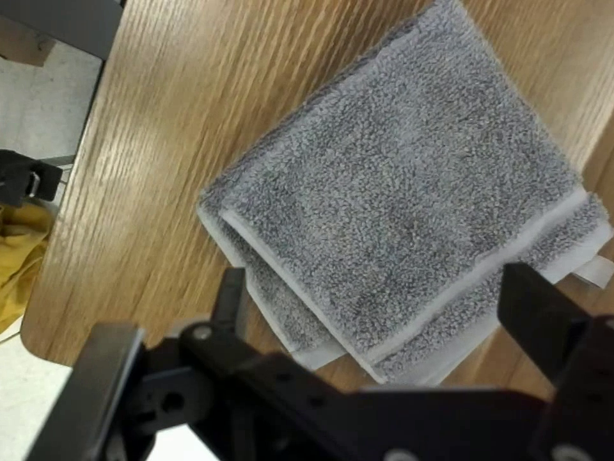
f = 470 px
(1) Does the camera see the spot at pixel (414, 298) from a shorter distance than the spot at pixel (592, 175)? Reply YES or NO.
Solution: YES
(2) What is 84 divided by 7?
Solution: 84 divided by 7 is 12.
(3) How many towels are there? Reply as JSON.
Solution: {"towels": 1}
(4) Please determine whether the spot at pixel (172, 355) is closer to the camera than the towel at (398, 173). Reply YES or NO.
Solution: YES
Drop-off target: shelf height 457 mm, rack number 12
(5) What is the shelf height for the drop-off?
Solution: 457 mm
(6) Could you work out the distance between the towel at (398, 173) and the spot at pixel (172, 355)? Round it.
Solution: about 16 cm
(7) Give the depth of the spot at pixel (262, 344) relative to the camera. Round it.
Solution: about 28 cm
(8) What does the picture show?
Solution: A folded grey towel lies on a wooden table, with black gripper fingers in the foreground.
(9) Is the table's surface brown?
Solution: Yes, the table's surface is brown.
